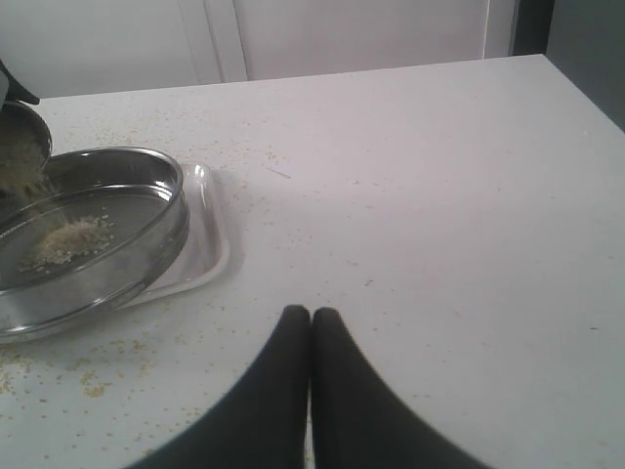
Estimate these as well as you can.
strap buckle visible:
no
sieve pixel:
<98, 283>
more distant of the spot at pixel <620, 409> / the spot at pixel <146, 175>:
spot at pixel <146, 175>
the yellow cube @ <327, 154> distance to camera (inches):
not in view
